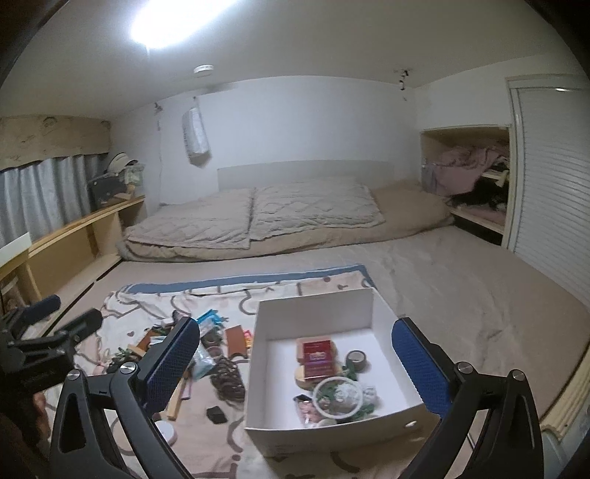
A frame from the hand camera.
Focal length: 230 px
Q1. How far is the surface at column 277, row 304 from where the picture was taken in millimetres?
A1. Roughly 481 millimeters from the viewpoint.

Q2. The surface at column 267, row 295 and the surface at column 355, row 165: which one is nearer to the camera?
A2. It's the surface at column 267, row 295.

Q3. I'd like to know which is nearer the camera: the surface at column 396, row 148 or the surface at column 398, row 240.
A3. The surface at column 398, row 240 is nearer.

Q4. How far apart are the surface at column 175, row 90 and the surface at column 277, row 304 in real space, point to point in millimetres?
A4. About 1388 millimeters.

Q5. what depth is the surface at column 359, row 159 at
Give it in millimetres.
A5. Approximately 1336 millimeters.

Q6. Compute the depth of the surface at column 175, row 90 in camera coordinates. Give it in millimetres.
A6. 967 millimeters from the camera.

